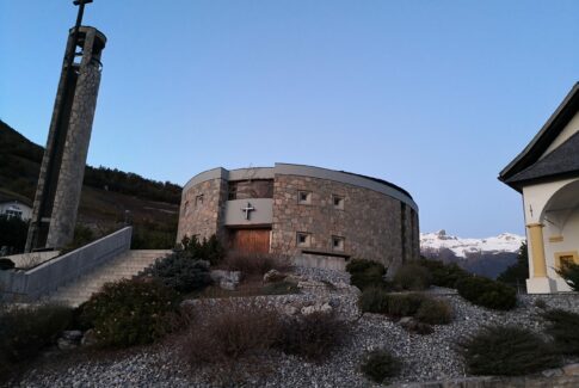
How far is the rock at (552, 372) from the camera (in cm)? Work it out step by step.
Edge pixels: (541, 375), (565, 371)
Real size: about 42.1 cm
Apparent size = sqrt((565 - 541)^2 + (375 - 371)^2) = 24 px
Focal length: about 470 px
Depth = focal length * real size / apparent size = 470 * 42.1 / 24 = 824.5 cm
